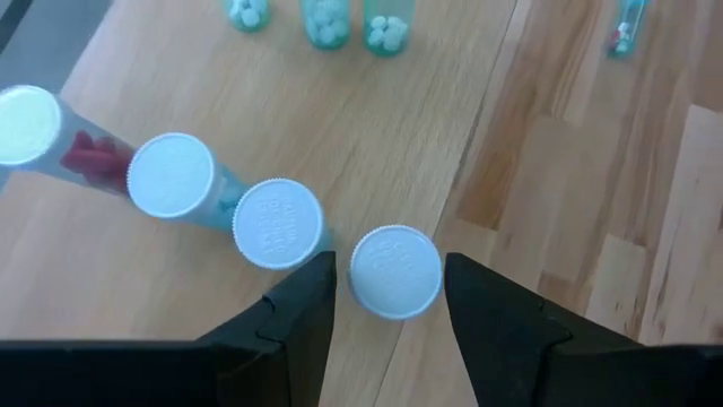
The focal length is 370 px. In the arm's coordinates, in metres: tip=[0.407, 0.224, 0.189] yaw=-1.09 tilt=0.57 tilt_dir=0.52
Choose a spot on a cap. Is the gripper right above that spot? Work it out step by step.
Cap: at (395, 271)
Spot straight below the gripper: (397, 270)
Offset right in the image: about -0.001 m
Offset up in the image: about 0.000 m
Image right, in the arm's axes = (cos(yaw), sin(yaw)) = (cos(-1.09), sin(-1.09)) = (0.462, -0.887)
Image up, in the arm's axes = (-sin(yaw), cos(yaw)) = (0.887, 0.462)
Move = offset right * image right + offset up * image up = -0.001 * (0.462, -0.887) + 0.000 * (0.887, 0.462) = (0.000, 0.001) m
Goal = tip + move = (0.407, 0.224) + (0.000, 0.001) = (0.407, 0.225) m
Length of the move = sqrt(0.000^2 + 0.001^2) = 0.001 m
Lined up (within 0.02 m)? 0.001 < 0.02, so yes
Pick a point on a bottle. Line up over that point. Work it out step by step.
Bottle: at (385, 44)
Spot straight below the gripper: (397, 270)
Offset right in the image: about -0.001 m
Offset up in the image: about 0.109 m
Image right, in the arm's axes = (cos(yaw), sin(yaw)) = (cos(-1.09), sin(-1.09)) = (0.462, -0.887)
Image up, in the arm's axes = (-sin(yaw), cos(yaw)) = (0.887, 0.462)
Move = offset right * image right + offset up * image up = -0.001 * (0.462, -0.887) + 0.109 * (0.887, 0.462) = (0.096, 0.051) m
Goal = tip + move = (0.407, 0.224) + (0.096, 0.051) = (0.503, 0.275) m
Length of the move = sqrt(0.096^2 + 0.051^2) = 0.109 m
Lined up before moving (within 0.02 m)? 0.109 >= 0.02, so no
